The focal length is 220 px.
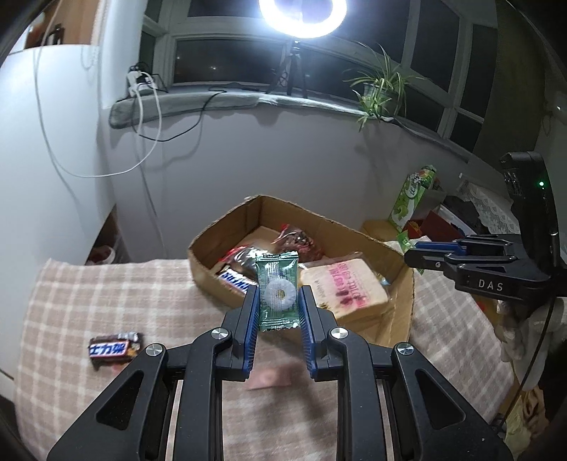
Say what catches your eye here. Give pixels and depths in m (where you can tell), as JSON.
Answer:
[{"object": "ring light", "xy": [303, 17]}, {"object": "dark green mint packet", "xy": [276, 290], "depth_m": 0.118}]

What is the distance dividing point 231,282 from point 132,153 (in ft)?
1.742

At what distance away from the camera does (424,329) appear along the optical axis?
24.9 centimetres

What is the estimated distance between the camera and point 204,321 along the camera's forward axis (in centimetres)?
23.0

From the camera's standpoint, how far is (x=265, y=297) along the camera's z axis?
11.7cm

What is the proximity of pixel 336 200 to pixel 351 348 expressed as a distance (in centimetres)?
75.4

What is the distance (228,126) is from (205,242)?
0.411 m

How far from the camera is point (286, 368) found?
202 millimetres

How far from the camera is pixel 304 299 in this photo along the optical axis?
0.348 feet

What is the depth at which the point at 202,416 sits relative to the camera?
40 millimetres

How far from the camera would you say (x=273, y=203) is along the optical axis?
338 mm

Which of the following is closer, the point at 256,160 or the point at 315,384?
the point at 315,384

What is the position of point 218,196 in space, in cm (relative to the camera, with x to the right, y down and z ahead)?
(-19.2, -12.4, 65.9)

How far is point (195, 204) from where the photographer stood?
0.656 metres

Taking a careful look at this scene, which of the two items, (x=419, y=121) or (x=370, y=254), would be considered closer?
(x=370, y=254)

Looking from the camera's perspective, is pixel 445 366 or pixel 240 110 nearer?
pixel 445 366

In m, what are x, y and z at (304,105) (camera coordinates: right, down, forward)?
(0.070, -0.364, 0.529)

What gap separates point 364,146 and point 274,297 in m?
0.701
